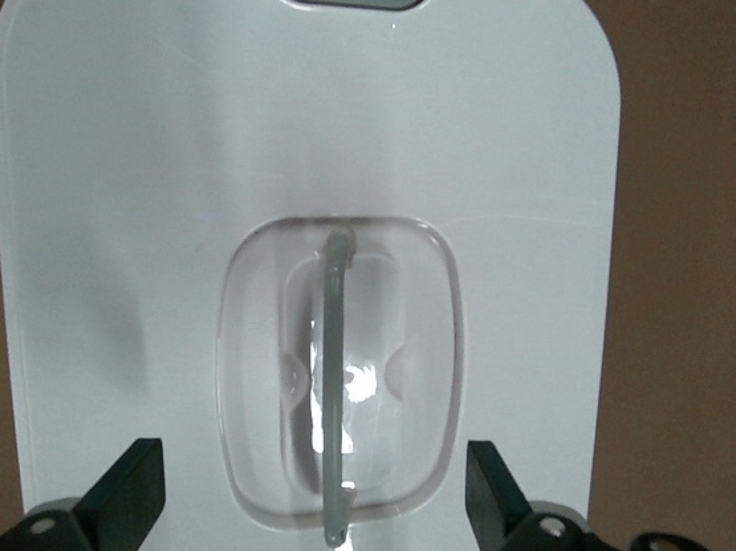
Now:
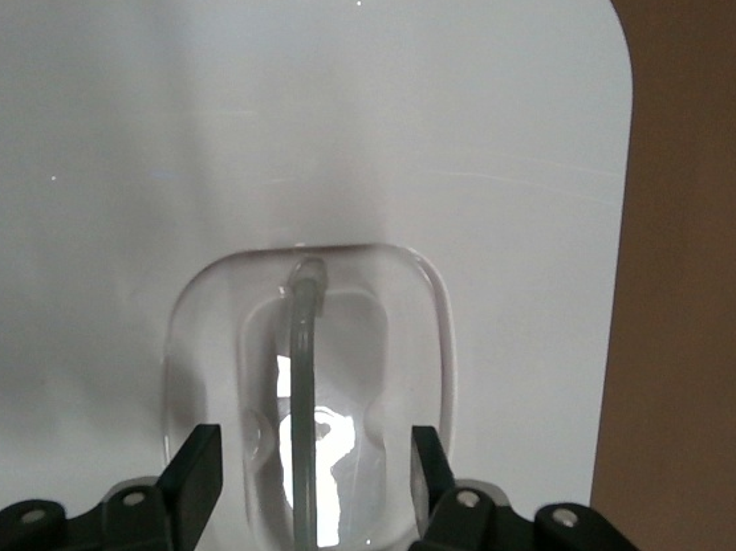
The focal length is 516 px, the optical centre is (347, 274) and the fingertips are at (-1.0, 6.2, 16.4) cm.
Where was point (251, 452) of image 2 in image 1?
[288, 392]
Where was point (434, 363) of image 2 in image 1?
[447, 328]
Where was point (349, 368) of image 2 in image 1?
[373, 324]
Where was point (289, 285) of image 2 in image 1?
[324, 250]
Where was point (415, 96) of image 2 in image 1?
[433, 100]
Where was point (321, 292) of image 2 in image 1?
[350, 257]
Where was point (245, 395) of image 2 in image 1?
[285, 341]
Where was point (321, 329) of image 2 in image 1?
[351, 289]
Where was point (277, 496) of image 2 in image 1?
[309, 433]
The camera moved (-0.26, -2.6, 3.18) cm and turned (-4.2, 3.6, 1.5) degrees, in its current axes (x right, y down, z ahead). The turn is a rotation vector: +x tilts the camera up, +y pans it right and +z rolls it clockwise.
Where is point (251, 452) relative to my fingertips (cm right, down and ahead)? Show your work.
Match in image 1: (288, 392)
Lens distortion: small
Without the rotation = (288, 392) rotated by (4.2, -3.6, -1.5) degrees = (259, 356)
Parallax in y = 356 - 452 = -96 px
Pixels from centre = 356 - 274 = 82 px
Depth = (focal length * move down - pixels from centre * move ahead) / parallax = (516 * (-2.6) - 82 * 3.18) / (-96) = (-1341.6 - 260.76) / (-96) = -1602.36 / (-96) = 16.7 cm
Right of the camera = (x - centre x) * depth / focal length = (251 - 347) * 16.7 / 516 = -3.1 cm
Down from the camera = (y - centre y) * depth / focal length = (452 - 274) * 16.7 / 516 = 5.8 cm
Offset = (right, down, depth) - fingertips = (-3.1, 5.8, 16.7) - (-1.0, 6.2, 16.4) = (-2.1, -0.4, 0.3) cm
If I closed now, would that point be between the fingertips? maybe
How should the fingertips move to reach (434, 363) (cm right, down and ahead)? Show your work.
Match in image 1: (447, 328)
Lens distortion: small
Without the rotation = (447, 328) rotated by (4.2, -3.6, -1.5) degrees = (414, 287)
Parallax in y = 287 - 363 = -76 px
Pixels from centre = 287 - 274 = 13 px
Depth = (focal length * move down - pixels from centre * move ahead) / parallax = (516 * (-2.6) - 13 * 3.18) / (-76) = (-1341.6 - 41.34) / (-76) = -1382.94 / (-76) = 18.2 cm
Right of the camera = (x - centre x) * depth / focal length = (434 - 347) * 18.2 / 516 = 3.1 cm
Down from the camera = (y - centre y) * depth / focal length = (363 - 274) * 18.2 / 516 = 3.1 cm
Offset = (right, down, depth) - fingertips = (3.1, 3.1, 18.2) - (-1.0, 6.2, 16.4) = (4.1, -3.1, 1.8) cm
If I closed now, would that point be between the fingertips? no
